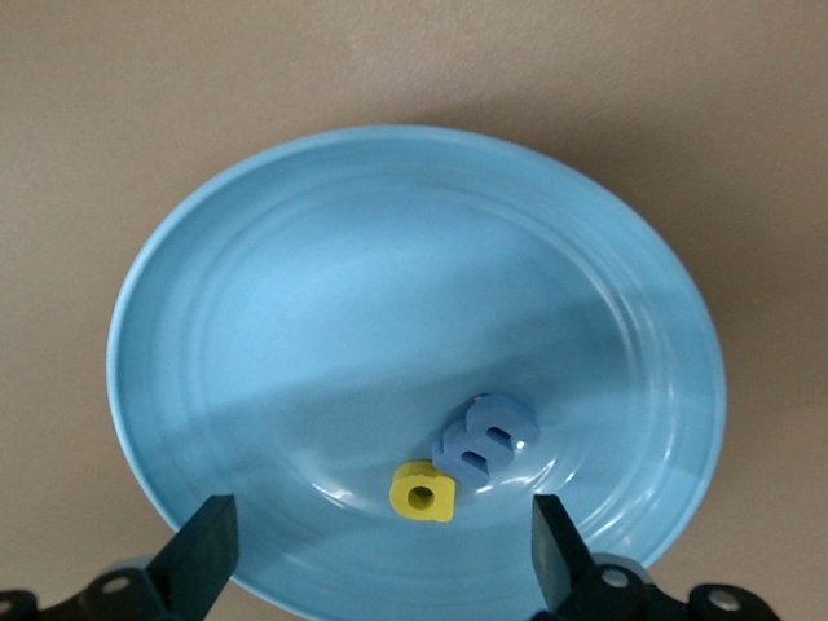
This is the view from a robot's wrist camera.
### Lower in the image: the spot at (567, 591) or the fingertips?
the spot at (567, 591)

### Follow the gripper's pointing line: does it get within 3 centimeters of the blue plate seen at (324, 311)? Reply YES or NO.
NO

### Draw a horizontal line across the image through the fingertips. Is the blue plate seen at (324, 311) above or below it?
above

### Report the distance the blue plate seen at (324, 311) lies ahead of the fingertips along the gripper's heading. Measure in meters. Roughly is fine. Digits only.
0.01

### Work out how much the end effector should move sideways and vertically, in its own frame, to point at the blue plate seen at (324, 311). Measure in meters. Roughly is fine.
0.02 to the left, 0.06 up

